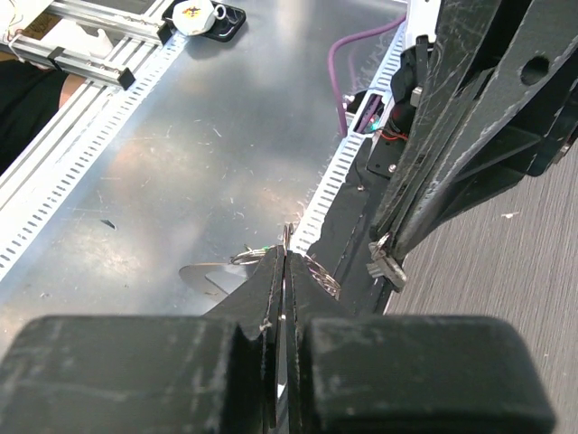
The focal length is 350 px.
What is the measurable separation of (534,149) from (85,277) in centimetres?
50.4

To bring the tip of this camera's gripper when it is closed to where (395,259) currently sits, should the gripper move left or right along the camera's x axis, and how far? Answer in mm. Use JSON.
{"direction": "right", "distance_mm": 47}

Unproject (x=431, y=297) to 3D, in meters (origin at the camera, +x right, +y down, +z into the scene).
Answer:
(0.167, 0.096, 0.417)

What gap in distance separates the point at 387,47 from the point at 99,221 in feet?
1.73

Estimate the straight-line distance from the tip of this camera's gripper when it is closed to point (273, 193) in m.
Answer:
0.35

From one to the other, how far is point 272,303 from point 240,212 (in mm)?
400

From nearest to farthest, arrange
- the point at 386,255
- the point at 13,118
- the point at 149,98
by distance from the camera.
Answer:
the point at 386,255 → the point at 149,98 → the point at 13,118

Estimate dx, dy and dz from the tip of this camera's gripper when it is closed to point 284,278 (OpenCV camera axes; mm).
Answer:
(1, 2, -36)

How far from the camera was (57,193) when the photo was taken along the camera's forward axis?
52.5cm

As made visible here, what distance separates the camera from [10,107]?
0.74 metres

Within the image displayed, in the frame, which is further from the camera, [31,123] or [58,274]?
[31,123]

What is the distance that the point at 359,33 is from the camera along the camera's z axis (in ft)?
1.98

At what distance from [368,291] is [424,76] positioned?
0.827 feet

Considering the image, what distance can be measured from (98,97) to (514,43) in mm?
643

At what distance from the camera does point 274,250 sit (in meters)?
0.15

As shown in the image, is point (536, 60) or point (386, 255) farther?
point (386, 255)

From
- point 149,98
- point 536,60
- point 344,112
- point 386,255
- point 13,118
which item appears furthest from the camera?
point 13,118

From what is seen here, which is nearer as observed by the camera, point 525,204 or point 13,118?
point 525,204

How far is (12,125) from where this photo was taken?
0.74 meters

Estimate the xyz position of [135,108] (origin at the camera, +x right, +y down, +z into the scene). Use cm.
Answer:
(-25.6, -17.7, 57.9)

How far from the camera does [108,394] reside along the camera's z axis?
3.0 cm

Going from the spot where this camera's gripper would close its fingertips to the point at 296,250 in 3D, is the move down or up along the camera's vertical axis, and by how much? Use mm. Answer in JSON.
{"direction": "down", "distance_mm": 25}

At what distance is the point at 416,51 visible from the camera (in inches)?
14.95

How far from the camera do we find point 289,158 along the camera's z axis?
0.51 meters

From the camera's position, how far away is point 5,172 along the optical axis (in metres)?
0.55

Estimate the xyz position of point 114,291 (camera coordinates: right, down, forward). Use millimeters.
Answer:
(-228, 97, 455)

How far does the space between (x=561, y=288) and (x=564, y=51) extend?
398 mm
